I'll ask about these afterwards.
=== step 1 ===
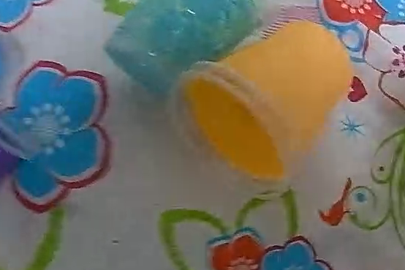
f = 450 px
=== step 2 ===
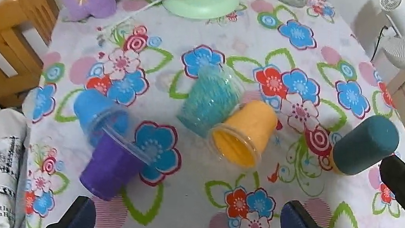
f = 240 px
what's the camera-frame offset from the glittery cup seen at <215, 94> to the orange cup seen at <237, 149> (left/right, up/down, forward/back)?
3.1cm to the right / 7.1cm down / 1.4cm forward
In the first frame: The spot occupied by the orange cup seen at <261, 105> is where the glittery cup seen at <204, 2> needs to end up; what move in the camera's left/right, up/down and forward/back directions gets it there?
2.6cm to the right / 5.7cm down / 3.2cm back
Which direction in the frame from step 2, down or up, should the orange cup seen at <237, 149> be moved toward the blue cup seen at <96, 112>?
Up
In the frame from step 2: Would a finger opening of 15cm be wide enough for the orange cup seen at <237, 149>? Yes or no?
Yes
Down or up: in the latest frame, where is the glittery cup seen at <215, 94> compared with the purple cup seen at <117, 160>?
Up
